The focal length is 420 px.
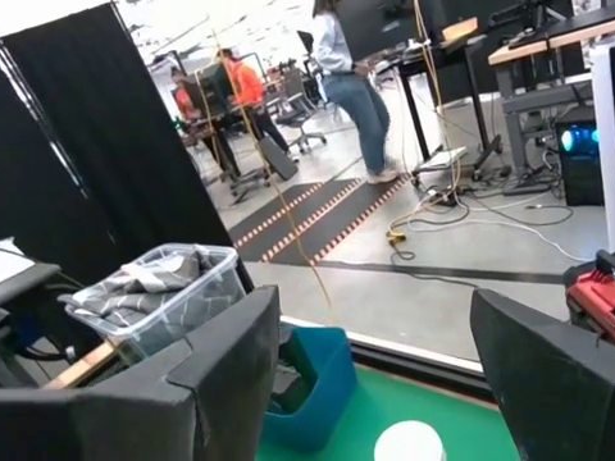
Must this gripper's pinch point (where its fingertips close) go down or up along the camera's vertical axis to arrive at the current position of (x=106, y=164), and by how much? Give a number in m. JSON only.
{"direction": "up", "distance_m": 0.337}

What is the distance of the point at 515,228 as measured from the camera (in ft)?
7.06

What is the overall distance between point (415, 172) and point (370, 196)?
0.41m

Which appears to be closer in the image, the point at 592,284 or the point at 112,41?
the point at 592,284

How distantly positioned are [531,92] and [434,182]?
0.89 metres

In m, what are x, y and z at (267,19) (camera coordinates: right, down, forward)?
(-0.470, -2.509, 4.997)

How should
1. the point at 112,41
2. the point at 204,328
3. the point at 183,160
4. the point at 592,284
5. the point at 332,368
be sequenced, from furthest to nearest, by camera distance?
1. the point at 183,160
2. the point at 112,41
3. the point at 592,284
4. the point at 332,368
5. the point at 204,328

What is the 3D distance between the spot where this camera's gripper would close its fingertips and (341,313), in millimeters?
2017

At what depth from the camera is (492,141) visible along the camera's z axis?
303.6 centimetres

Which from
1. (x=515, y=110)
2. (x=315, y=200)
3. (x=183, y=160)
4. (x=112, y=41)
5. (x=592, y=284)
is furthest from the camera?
(x=315, y=200)

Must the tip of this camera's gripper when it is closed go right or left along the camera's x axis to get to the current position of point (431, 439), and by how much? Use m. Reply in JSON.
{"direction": "right", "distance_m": 0.061}

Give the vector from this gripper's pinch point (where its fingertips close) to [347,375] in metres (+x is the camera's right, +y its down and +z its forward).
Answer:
(0.027, 0.144, 0.354)

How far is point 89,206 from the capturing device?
215.9 centimetres

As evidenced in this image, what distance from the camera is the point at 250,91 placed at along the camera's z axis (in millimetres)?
4648

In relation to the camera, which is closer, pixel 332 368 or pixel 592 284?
pixel 332 368

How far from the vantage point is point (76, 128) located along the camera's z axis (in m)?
1.99

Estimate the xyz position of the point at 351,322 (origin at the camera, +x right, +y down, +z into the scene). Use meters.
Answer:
(0.216, 0.439, 1.982)

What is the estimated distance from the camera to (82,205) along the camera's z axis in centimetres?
213.7

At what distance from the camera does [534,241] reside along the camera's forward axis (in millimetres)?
1997

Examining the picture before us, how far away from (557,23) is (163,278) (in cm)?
277.3

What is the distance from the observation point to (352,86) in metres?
3.00

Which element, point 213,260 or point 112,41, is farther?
point 112,41

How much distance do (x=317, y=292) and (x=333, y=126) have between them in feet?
12.57

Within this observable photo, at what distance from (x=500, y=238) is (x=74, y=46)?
2231 mm

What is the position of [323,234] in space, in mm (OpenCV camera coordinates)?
(123, 33, 3012)

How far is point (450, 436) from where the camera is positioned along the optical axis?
1.236 feet

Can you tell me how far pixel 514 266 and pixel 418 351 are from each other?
5.368 feet
